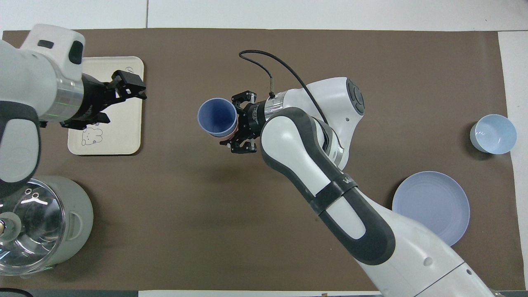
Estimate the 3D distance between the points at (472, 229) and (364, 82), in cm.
53.7
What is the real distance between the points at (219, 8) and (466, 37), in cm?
78.9
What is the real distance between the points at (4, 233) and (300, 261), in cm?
73.0
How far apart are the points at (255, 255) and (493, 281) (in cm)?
68.9
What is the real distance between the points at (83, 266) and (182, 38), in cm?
73.9
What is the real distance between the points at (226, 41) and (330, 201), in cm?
69.2
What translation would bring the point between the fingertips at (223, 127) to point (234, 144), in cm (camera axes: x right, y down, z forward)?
3.1, 4.3, -4.1
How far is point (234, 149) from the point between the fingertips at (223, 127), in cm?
8.3
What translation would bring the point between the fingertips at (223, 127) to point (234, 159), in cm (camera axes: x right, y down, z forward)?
1.2, 8.4, 14.0
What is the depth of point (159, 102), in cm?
87.6
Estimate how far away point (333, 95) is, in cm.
47.1
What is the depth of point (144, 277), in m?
0.81
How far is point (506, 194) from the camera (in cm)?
84.2
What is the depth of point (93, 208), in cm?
81.5
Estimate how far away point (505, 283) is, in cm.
81.0
